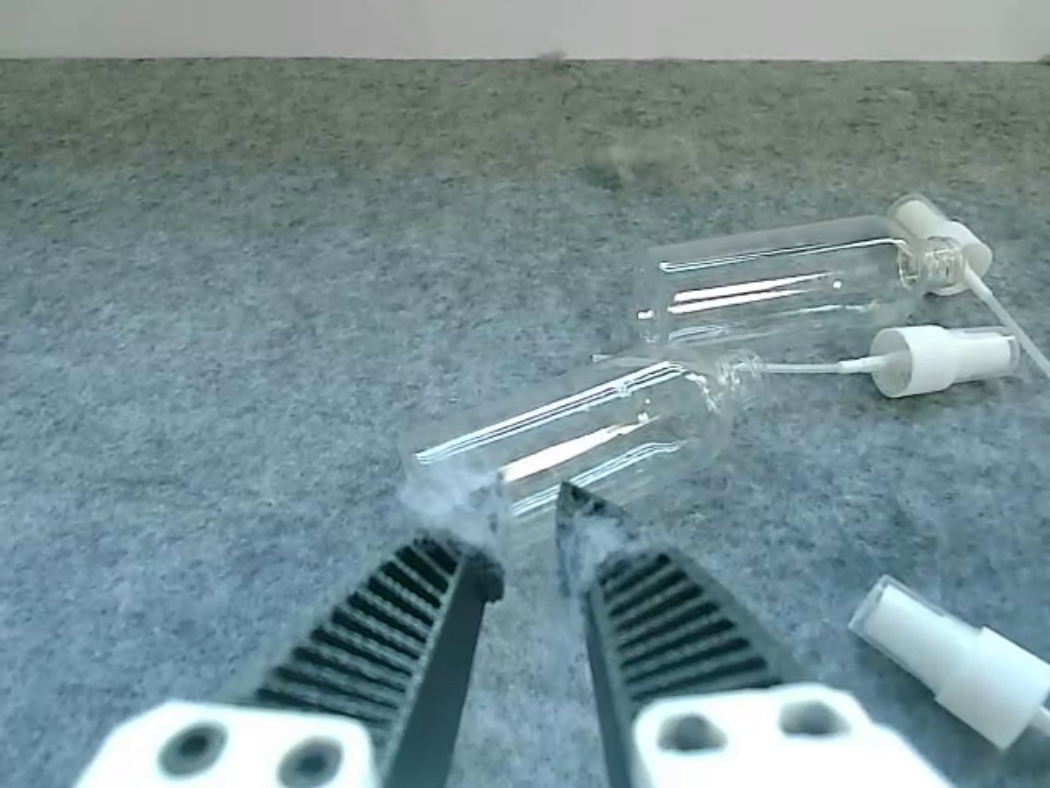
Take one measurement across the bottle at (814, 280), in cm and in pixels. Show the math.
Actual size: about 12.8 cm
Opposite edges: (637, 317), (985, 246)
Size in pixels = sqrt((985 - 637)^2 + (317 - 246)^2) = 355 px
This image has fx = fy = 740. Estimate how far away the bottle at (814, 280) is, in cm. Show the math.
Depth = focal length * actual size / size in pixels = 740 * 12.8 / 355 = 26.7 cm
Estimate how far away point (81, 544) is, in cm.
22.6
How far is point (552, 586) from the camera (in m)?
0.21
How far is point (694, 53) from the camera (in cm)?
41.2
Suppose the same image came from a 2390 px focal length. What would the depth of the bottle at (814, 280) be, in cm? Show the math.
Depth = focal length * actual size / size in pixels = 2390 * 12.8 / 355 = 86.2 cm
